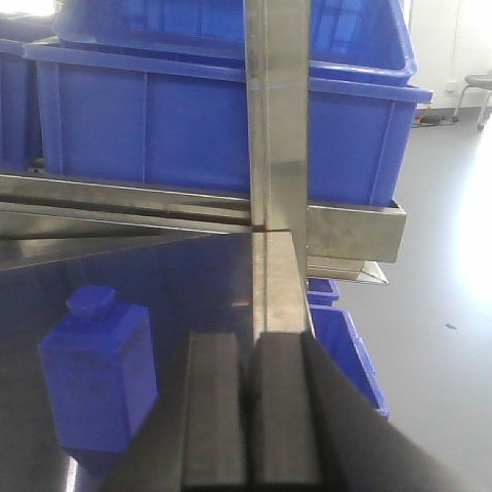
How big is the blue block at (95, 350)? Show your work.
Real size ≈ 8.9 cm
Opposite edges: (88, 285), (108, 452)
Size in pixels = sqrt((108 - 88)^2 + (452 - 285)^2) = 168 px
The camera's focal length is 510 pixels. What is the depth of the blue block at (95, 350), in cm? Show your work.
Depth = focal length * real size / size in pixels = 510 * 8.9 / 168 = 27.0 cm
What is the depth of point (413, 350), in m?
1.466
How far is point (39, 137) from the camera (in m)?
0.708
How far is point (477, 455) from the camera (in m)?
1.276
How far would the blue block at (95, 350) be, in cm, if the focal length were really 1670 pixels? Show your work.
Depth = focal length * real size / size in pixels = 1670 * 8.9 / 168 = 88.5 cm
